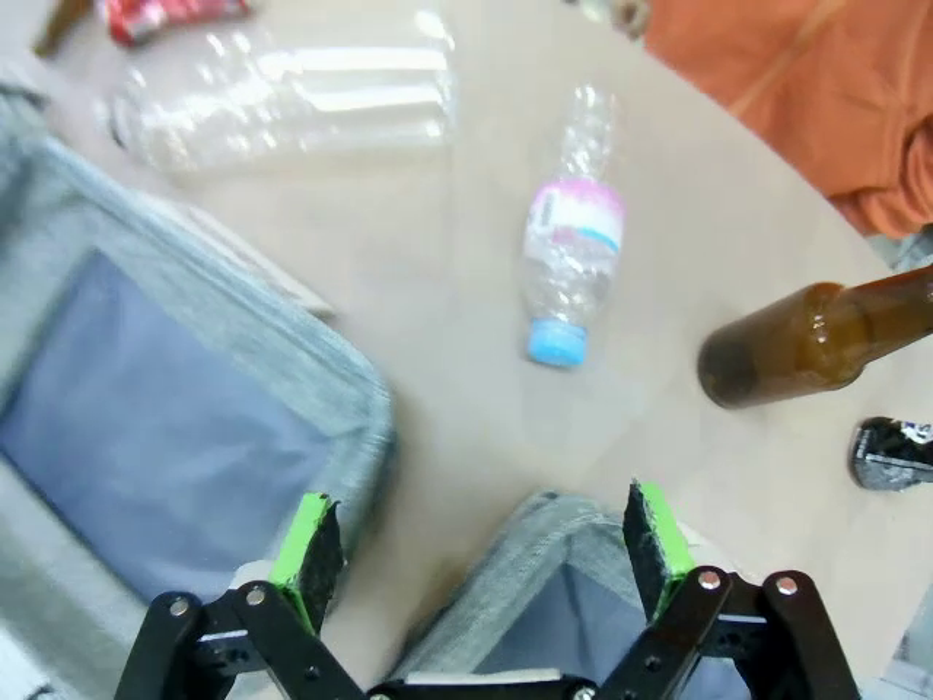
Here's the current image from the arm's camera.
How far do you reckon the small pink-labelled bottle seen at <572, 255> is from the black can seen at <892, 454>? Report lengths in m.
0.269 metres
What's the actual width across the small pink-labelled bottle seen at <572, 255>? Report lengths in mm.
54 millimetres
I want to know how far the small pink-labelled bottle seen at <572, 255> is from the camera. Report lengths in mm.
279 millimetres
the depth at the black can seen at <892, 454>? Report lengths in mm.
280 millimetres
